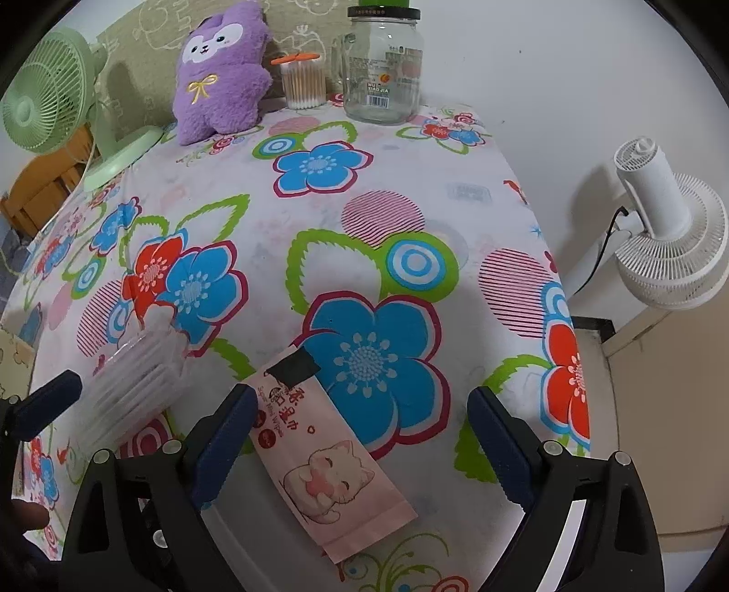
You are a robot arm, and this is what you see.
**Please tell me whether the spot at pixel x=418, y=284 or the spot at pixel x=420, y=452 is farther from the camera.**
The spot at pixel x=418, y=284 is the more distant one.

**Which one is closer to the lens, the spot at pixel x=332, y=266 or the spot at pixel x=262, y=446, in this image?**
The spot at pixel x=262, y=446 is closest.

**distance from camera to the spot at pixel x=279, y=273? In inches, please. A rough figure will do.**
Estimated at 6 inches.

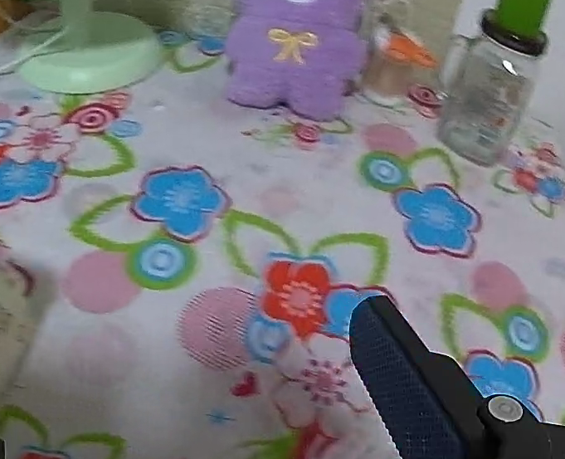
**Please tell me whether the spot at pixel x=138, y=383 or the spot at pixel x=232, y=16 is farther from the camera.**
The spot at pixel x=232, y=16 is the more distant one.

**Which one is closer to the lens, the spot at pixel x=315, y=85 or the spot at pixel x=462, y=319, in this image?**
The spot at pixel x=462, y=319 is closest.

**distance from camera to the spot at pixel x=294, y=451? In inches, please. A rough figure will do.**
Estimated at 11 inches.

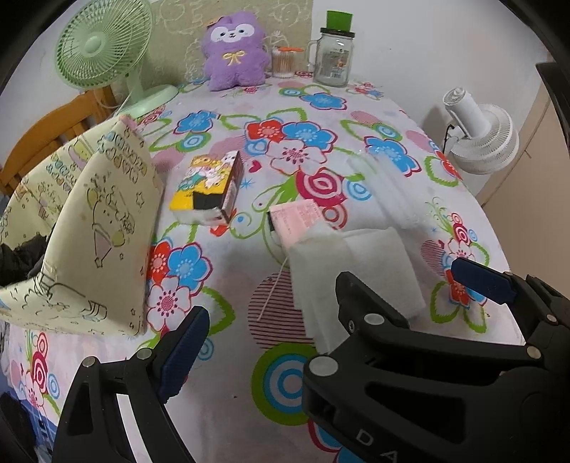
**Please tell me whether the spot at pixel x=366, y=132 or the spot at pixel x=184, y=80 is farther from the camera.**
The spot at pixel x=184, y=80 is the more distant one.

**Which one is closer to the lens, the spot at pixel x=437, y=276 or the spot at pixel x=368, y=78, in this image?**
The spot at pixel x=437, y=276 is closest.

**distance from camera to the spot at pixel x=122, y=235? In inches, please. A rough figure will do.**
Estimated at 5 inches.

